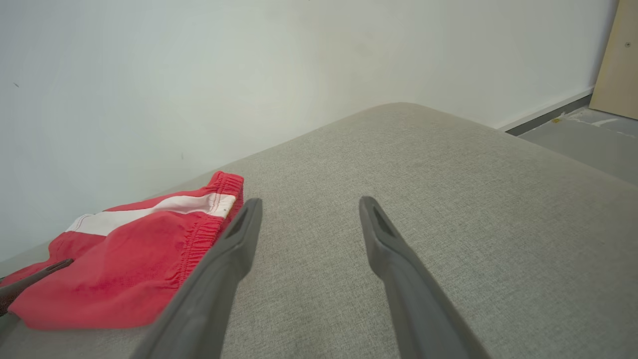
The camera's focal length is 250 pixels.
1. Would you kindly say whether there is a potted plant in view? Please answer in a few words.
No, there isn't one.
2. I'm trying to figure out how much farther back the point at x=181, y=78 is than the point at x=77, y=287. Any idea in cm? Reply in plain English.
Compared with the point at x=77, y=287, the point at x=181, y=78 is farther from the lens by 27.4 cm.
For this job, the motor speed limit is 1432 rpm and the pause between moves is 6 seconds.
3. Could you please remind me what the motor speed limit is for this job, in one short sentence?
The motor speed limit is 1432 rpm.
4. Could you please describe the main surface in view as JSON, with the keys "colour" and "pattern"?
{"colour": "grey", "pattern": "plain"}
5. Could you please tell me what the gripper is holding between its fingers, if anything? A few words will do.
Nothing, it's empty.
